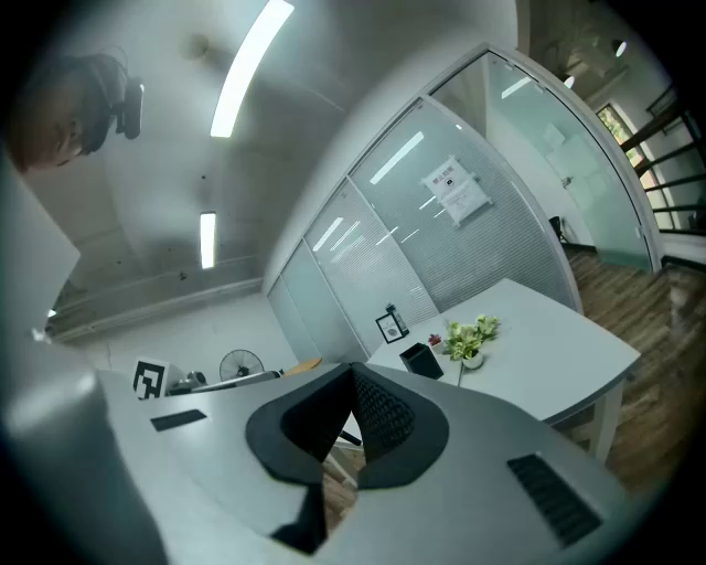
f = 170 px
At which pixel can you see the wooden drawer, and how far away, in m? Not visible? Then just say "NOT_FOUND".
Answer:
NOT_FOUND
Find a distant pen holder and give the pixel. Not visible? Then just say "NOT_FOUND".
Answer:
(x=420, y=360)
Report the depth value at the spot at (x=255, y=255). Give it in m.
Answer:
3.68 m
